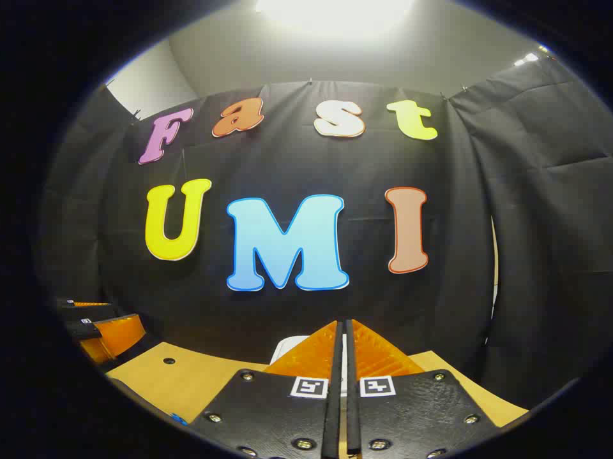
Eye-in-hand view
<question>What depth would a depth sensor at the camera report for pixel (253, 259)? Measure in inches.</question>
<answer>It's 22.1 in away.</answer>
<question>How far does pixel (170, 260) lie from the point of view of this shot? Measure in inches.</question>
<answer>Around 22.6 in.</answer>
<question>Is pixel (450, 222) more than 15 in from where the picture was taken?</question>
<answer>Yes</answer>
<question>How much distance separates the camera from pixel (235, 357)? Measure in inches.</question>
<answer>Depth: 22.2 in.</answer>
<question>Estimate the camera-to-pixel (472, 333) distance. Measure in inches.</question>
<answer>Around 18.5 in.</answer>
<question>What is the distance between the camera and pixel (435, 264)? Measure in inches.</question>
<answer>Its depth is about 22.1 in.</answer>
